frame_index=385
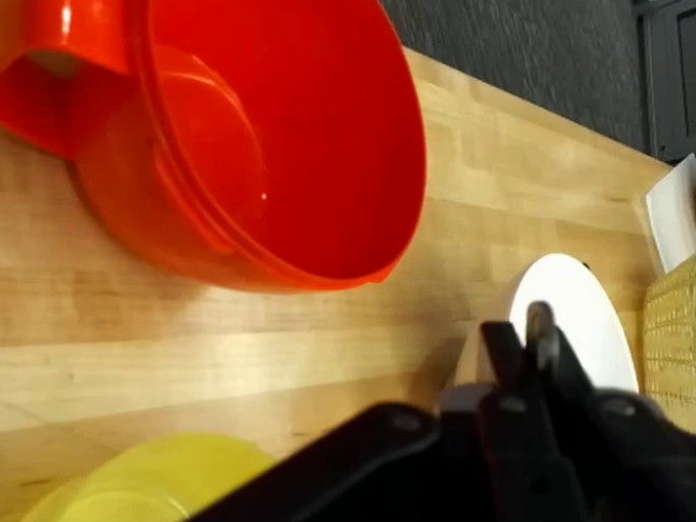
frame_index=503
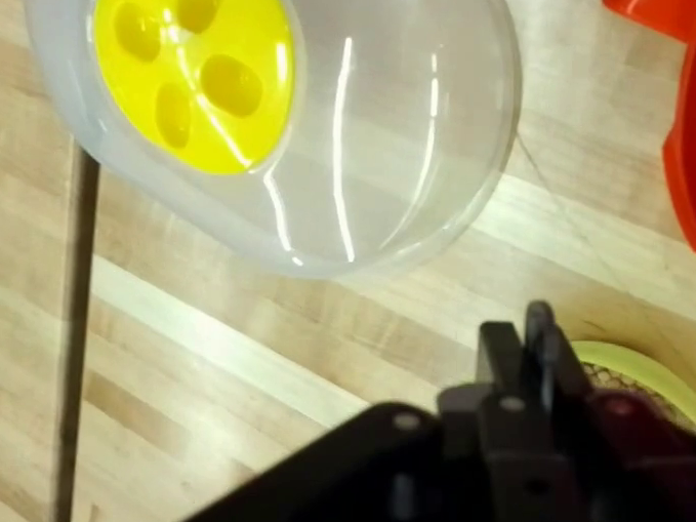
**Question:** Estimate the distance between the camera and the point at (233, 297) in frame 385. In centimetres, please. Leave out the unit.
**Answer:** 32.7

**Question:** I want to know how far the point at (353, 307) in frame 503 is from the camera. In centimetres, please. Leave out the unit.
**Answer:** 35.5

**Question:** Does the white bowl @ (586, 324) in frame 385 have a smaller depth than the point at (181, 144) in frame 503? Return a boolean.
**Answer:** false

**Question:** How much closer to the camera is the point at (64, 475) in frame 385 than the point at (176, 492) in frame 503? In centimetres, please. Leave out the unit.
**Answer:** 20.9

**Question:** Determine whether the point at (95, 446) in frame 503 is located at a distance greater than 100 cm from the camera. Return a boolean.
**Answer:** false

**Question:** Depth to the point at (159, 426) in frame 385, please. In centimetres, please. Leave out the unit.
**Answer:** 28.6

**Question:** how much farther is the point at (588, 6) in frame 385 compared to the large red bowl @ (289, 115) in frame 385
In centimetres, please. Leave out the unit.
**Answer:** 339.9

